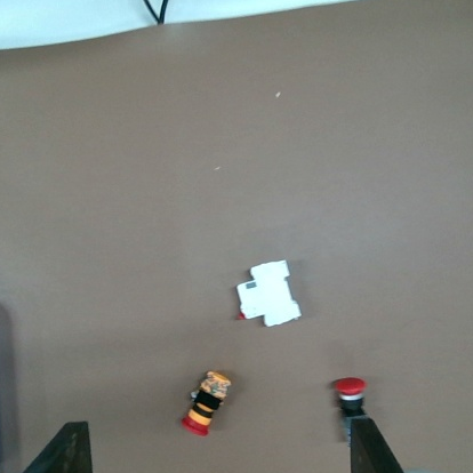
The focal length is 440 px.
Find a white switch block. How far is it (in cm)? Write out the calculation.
Location: (265, 296)
Edges: (258, 265), (274, 324)
Apparent span = sqrt((274 - 258)^2 + (324 - 265)^2) = 61 px
Physical span: about 7.8 cm
Depth = focal length * physical span / apparent span = 440 * 7.8 / 61 = 56.3 cm
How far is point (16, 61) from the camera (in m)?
0.601
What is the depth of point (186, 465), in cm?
58.8
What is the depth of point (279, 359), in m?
0.587
